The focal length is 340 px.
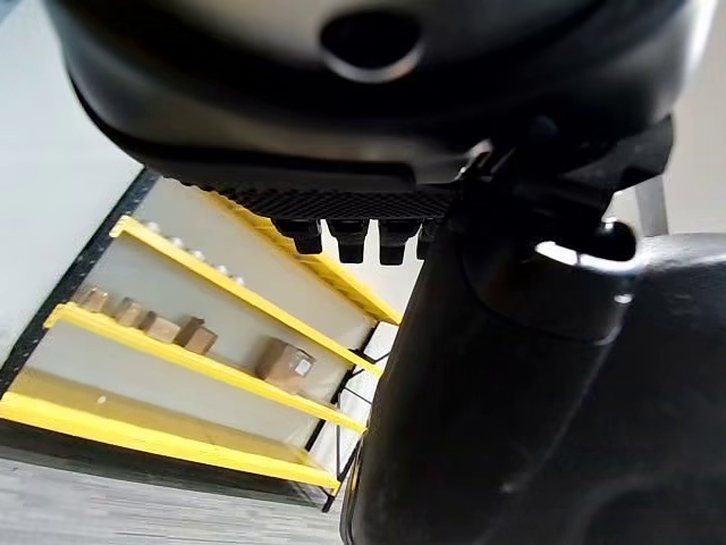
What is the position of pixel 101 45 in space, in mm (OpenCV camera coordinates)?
(-32, -29, 40)

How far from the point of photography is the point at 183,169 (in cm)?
6.1

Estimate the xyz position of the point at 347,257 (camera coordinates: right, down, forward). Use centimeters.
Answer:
(-1.5, -1.6, 18.6)

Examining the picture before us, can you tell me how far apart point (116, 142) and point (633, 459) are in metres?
0.120

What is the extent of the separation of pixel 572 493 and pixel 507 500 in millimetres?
14

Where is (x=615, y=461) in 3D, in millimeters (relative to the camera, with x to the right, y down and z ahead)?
(50, 36, 70)

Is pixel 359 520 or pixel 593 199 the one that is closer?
pixel 593 199

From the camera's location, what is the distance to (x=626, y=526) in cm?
6.9

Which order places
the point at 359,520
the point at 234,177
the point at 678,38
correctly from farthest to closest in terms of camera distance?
the point at 359,520, the point at 234,177, the point at 678,38

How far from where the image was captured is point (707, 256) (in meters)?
0.096

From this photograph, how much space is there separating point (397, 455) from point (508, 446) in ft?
0.077

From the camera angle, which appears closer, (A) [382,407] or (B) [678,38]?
(B) [678,38]

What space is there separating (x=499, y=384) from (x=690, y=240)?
89 mm

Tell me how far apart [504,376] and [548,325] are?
1.3 cm

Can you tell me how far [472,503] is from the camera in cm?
7.2

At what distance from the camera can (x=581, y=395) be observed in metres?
0.062

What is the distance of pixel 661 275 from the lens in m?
0.076

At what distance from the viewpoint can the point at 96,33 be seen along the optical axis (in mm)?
39

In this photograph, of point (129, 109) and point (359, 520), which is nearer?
point (129, 109)

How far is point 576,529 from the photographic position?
7.1 cm

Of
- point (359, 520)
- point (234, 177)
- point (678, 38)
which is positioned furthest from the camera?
point (359, 520)

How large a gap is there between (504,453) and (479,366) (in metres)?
0.020

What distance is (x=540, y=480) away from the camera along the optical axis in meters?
0.069
